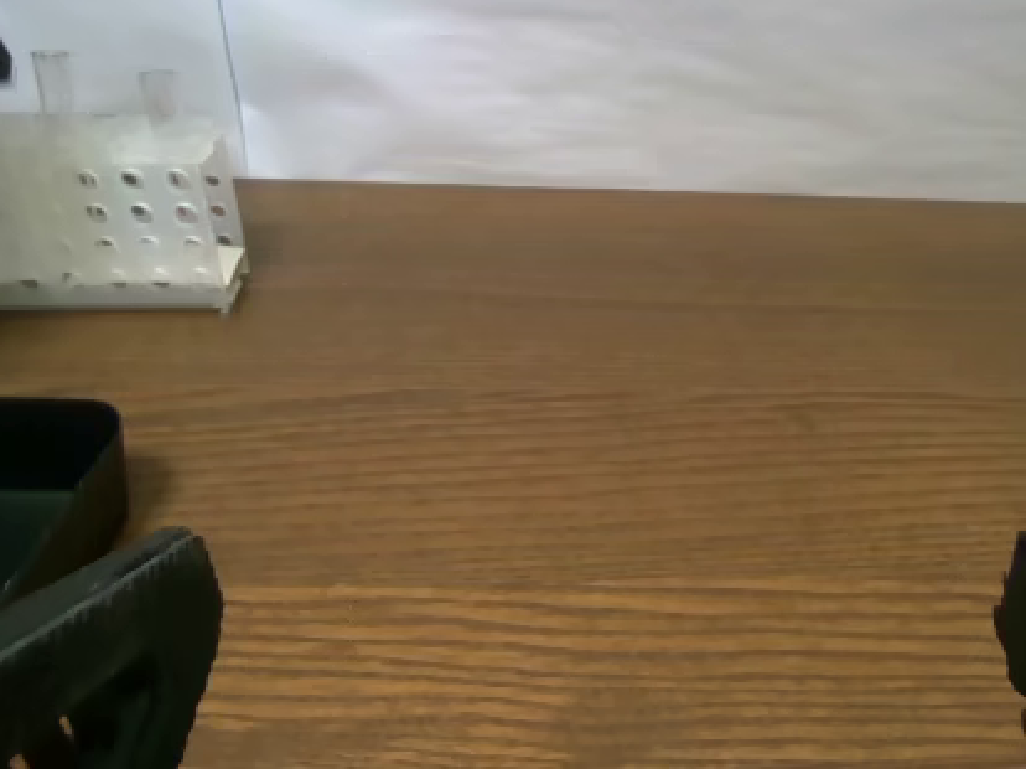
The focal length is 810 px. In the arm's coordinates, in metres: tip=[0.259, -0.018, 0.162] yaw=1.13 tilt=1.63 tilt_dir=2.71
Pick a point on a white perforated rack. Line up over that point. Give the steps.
White perforated rack: pixel (6, 212)
Spot straight below the gripper: below the image
Error right in the image ≈ -0.321 m
Error up in the image ≈ 0.287 m
Image right, in the arm's axes = (cos(yaw), sin(yaw)) = (cos(1.13), sin(1.13)) = (0.427, 0.904)
Image up, in the arm's axes = (-sin(yaw), cos(yaw)) = (-0.904, 0.427)
Move = error right × image right + error up × image up = -0.321 × (0.427, 0.904) + 0.287 × (-0.904, 0.427) = (-0.397, -0.168) m
New position = tip + move = (0.259, -0.018) + (-0.397, -0.168) = (-0.138, -0.186) m
Distance to move = √((-0.397)² + (-0.168)²) = 0.431 m
Lined up to begin with (within 0.02 m)? 0.431 ≥ 0.02, so no
